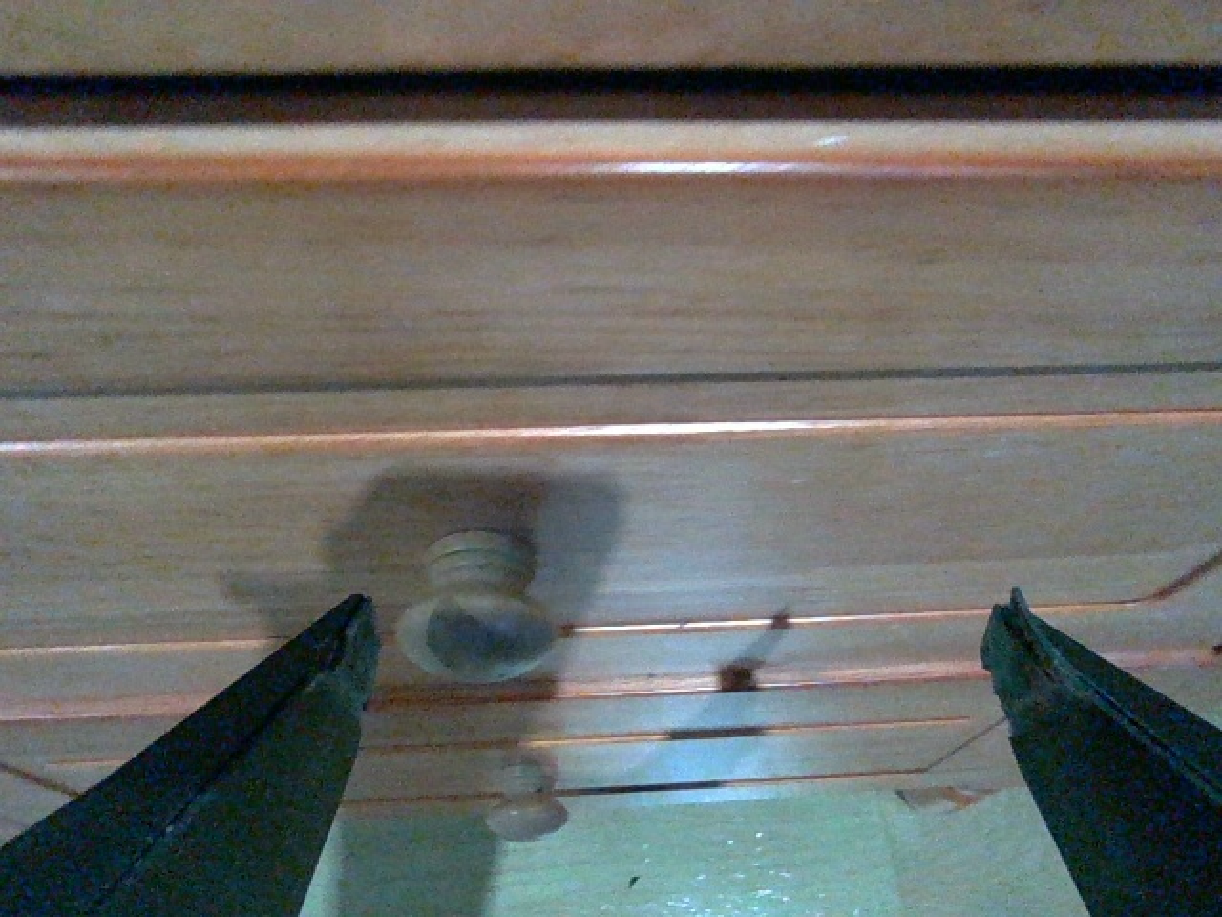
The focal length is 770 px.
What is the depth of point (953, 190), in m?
0.065
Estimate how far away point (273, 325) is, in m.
0.074
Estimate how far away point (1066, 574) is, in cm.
14.0
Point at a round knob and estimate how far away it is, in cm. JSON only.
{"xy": [478, 631], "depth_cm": 10.7}
